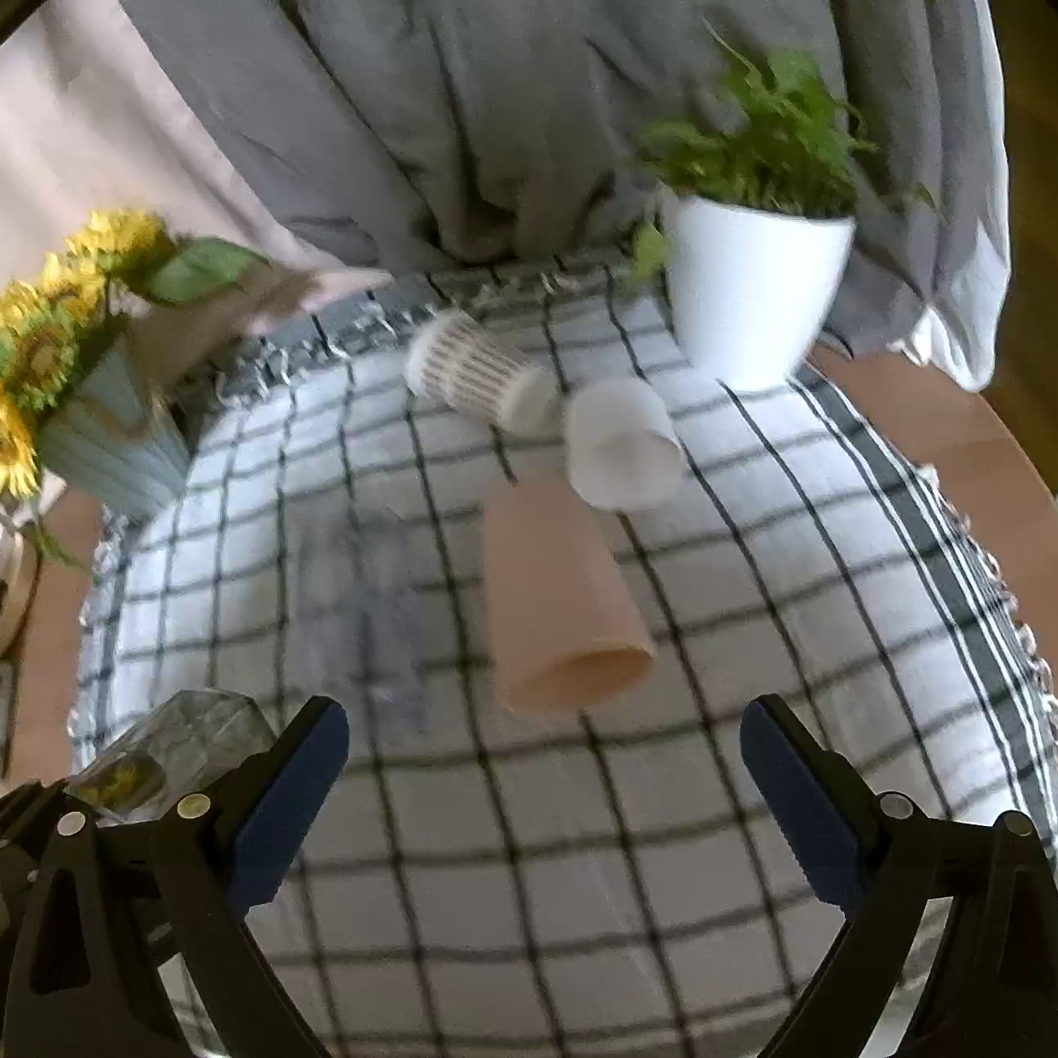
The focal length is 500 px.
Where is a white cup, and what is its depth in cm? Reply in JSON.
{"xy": [623, 449], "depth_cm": 27.4}
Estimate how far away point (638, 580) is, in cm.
28.5
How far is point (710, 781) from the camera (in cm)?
22.3
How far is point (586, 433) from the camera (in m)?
0.27
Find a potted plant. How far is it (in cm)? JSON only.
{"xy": [759, 196], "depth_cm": 24.6}
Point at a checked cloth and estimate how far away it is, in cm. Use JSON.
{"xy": [496, 883], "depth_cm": 20.9}
